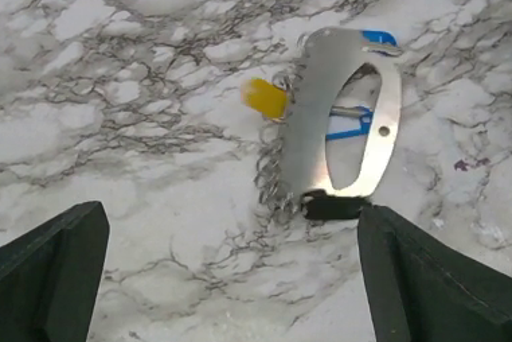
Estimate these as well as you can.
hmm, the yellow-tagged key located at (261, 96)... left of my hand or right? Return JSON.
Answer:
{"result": "right"}
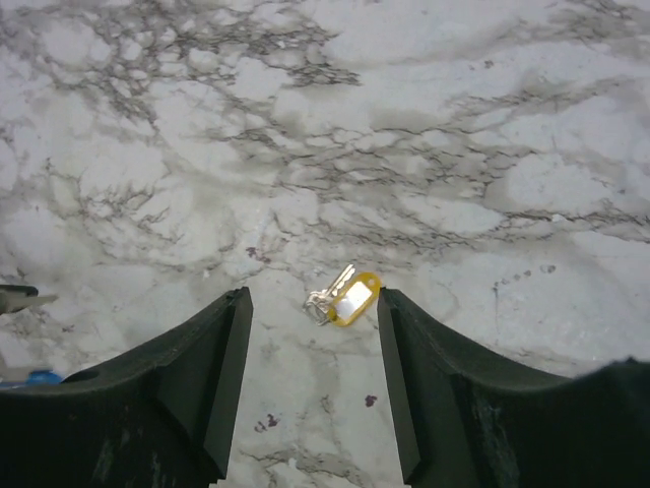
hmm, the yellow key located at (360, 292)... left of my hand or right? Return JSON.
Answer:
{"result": "right"}
